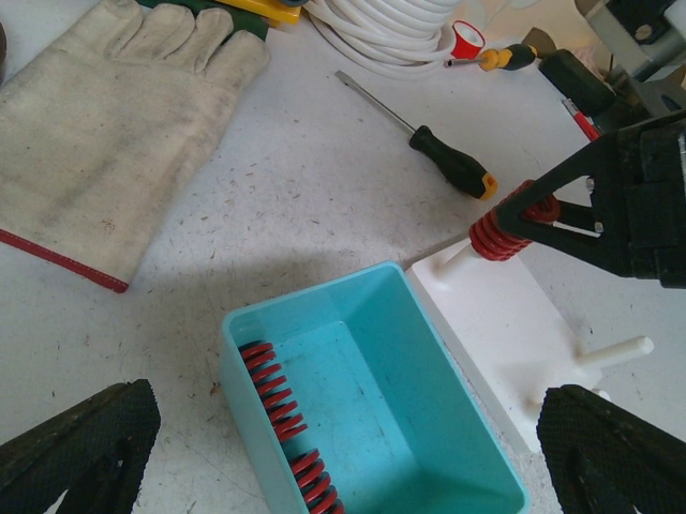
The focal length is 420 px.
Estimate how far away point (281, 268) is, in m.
0.29
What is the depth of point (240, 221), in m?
0.30
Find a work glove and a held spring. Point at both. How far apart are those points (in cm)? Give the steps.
Work glove: pixel (97, 139), depth ≈ 26.5 cm
Held spring: pixel (492, 238), depth ≈ 25.6 cm
Difference across the image ≈ 25.8 cm
Depth difference = 26.5 − 25.6 = 0.9 cm
Straight-line distance = √(difference across the image² + depth difference²) = √(25.8² + 0.9²) = 25.8 cm
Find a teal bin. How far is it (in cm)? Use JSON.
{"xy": [311, 295], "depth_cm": 21.8}
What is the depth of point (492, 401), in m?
0.31
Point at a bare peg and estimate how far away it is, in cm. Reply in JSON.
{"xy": [616, 348], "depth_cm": 32.6}
